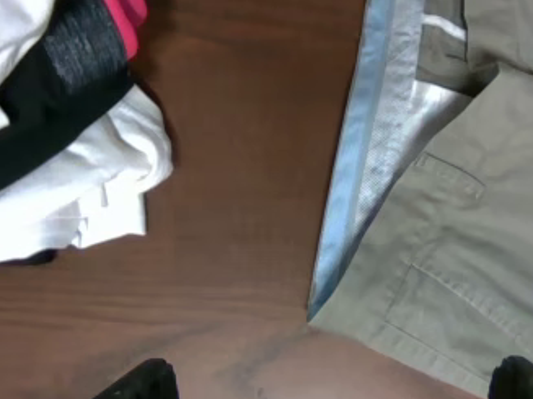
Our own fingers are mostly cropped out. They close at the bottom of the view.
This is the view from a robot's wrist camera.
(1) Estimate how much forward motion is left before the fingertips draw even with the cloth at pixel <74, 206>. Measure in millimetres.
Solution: 197
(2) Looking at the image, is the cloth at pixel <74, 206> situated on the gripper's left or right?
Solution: left
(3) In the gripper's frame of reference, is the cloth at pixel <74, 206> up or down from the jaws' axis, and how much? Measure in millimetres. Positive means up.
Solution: -64
